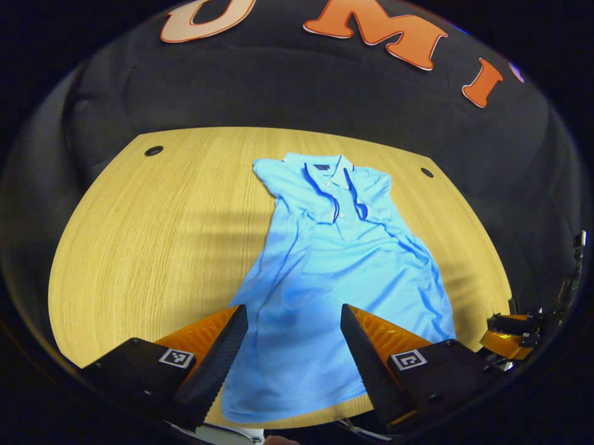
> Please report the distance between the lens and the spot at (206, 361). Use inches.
2.5 in.
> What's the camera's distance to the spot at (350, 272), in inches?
10.9 in.
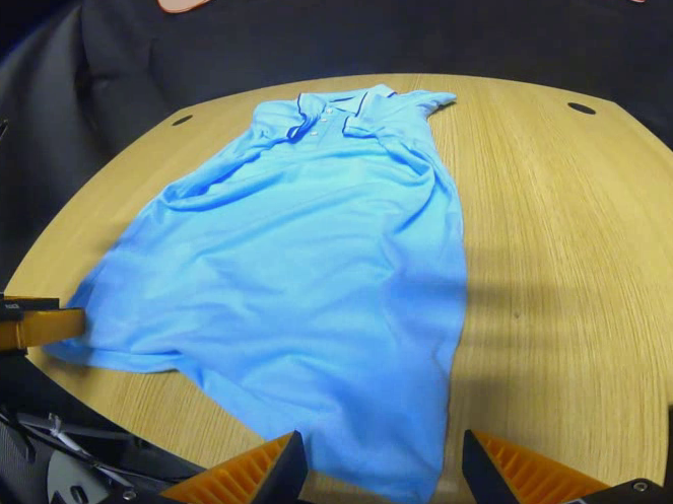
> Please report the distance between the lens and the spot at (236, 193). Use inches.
11.6 in.
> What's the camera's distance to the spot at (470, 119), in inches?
14.2 in.
